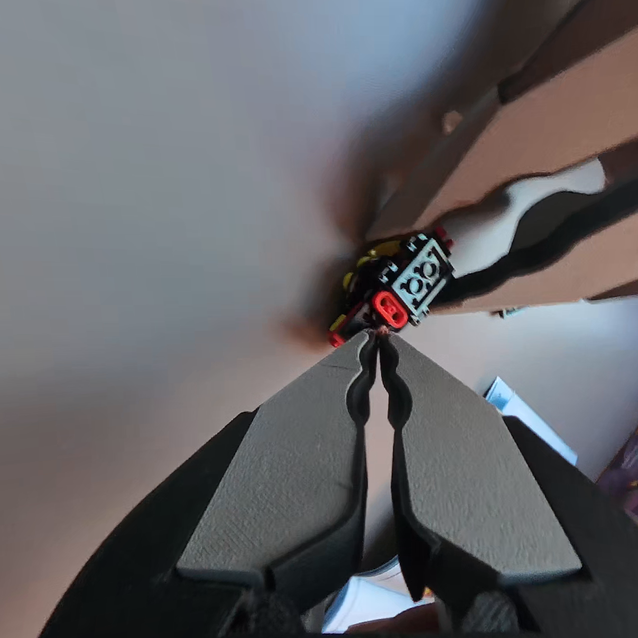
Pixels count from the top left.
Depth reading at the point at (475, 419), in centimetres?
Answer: 8.8
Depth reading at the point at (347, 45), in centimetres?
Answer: 15.5
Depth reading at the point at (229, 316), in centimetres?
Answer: 16.0
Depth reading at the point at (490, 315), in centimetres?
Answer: 19.9
